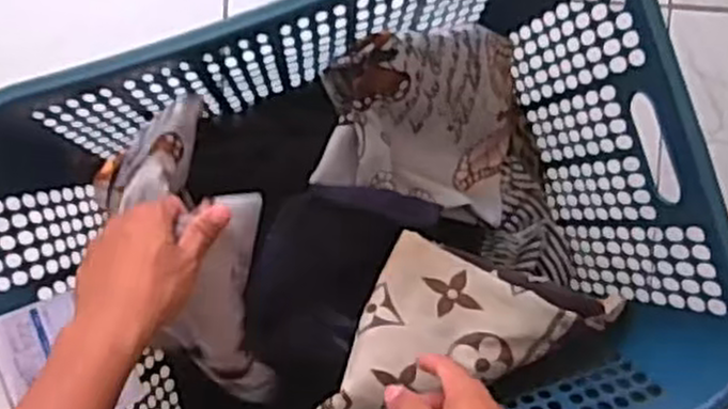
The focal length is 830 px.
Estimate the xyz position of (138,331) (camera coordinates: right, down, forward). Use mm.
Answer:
(-145, 82, 531)

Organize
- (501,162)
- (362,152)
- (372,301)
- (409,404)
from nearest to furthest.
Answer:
(409,404)
(372,301)
(362,152)
(501,162)

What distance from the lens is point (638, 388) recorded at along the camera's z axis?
726 mm

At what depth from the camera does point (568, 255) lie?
915 millimetres

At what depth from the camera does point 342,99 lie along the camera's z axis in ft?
2.825

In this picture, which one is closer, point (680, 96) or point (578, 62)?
point (680, 96)

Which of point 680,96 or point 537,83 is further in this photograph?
point 537,83

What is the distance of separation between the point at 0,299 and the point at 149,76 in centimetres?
21.3

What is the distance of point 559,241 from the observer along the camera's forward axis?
916mm

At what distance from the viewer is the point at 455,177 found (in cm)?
90.5

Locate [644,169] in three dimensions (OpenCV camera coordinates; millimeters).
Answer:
(240, -30, 725)

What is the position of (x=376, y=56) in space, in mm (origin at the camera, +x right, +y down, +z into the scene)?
(11, -134, 755)

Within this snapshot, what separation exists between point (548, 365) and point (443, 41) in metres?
0.330

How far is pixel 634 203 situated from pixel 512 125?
0.190 metres

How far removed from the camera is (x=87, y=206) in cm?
84.8

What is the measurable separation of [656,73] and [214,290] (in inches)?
15.31

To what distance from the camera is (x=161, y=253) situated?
1.847 ft

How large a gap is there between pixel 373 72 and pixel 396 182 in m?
0.128

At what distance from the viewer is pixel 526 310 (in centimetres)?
75.5

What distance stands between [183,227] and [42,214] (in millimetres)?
211

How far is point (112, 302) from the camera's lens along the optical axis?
540 millimetres

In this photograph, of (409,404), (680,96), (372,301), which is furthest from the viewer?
(372,301)

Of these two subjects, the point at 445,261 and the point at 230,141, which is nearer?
the point at 445,261
